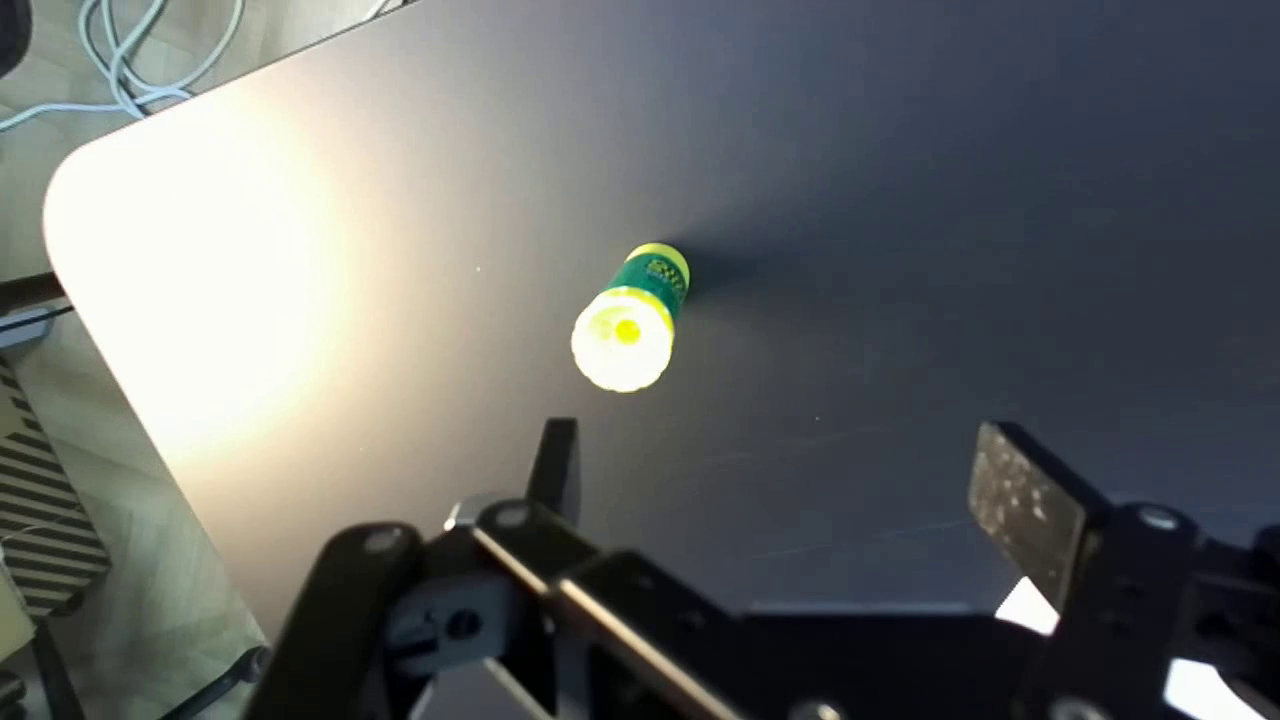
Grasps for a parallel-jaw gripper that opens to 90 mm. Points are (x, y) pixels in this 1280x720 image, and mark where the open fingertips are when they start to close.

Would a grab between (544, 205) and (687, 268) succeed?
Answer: No

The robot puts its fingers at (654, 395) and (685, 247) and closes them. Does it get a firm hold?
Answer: Yes

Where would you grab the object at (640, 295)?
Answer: [[565, 285], [702, 349]]

